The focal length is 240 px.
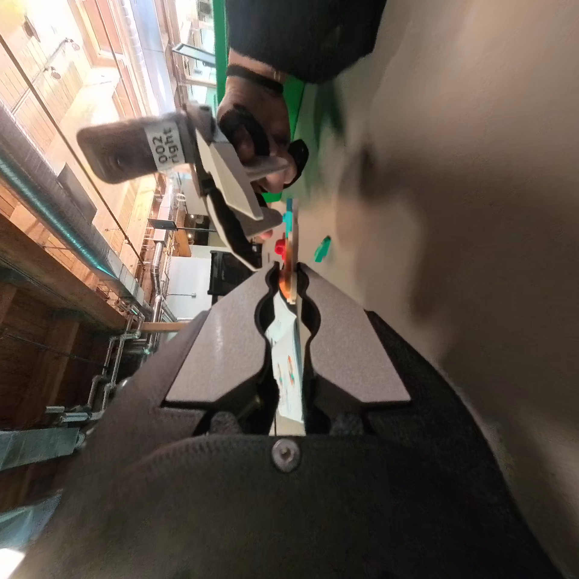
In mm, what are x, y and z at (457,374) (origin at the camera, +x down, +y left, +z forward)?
(32, -62, 90)

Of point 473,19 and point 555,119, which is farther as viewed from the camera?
point 473,19

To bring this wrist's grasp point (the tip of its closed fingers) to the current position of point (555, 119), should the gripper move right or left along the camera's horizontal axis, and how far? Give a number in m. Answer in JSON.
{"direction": "right", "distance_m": 0.069}

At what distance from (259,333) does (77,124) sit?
5.446 meters

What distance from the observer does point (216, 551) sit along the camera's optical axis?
0.039 meters

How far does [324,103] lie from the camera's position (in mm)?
242

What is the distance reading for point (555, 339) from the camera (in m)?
0.062

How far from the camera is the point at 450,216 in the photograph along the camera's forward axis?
95mm

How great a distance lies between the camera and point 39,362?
336.6 cm

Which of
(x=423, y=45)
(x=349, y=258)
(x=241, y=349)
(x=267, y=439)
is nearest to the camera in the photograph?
(x=267, y=439)

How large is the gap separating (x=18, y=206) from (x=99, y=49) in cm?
350.1

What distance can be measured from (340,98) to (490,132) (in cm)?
16.6

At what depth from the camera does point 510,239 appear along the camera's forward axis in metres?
0.074

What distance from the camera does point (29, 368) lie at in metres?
3.253

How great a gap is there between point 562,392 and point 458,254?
0.162ft

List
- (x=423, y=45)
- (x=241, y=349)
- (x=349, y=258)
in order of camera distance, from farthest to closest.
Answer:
(x=349, y=258) → (x=423, y=45) → (x=241, y=349)

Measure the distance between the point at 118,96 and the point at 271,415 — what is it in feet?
22.320

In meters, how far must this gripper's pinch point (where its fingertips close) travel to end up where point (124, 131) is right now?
0.185

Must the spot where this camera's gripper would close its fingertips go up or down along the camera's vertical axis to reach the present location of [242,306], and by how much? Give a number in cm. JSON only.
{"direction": "down", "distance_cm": 2.2}

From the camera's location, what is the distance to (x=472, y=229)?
0.086 m

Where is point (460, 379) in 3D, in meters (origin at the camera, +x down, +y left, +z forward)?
(0.033, -0.063, 0.089)

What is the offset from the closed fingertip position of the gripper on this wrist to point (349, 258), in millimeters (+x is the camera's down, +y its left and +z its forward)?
(-7, -44, 27)

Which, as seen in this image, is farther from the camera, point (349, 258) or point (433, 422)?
point (349, 258)

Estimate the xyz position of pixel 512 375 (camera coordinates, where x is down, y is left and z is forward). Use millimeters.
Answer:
(25, -66, 72)

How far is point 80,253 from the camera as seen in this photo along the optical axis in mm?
3135

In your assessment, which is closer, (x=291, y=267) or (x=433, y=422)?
(x=433, y=422)

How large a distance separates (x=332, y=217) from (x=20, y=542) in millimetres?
4283
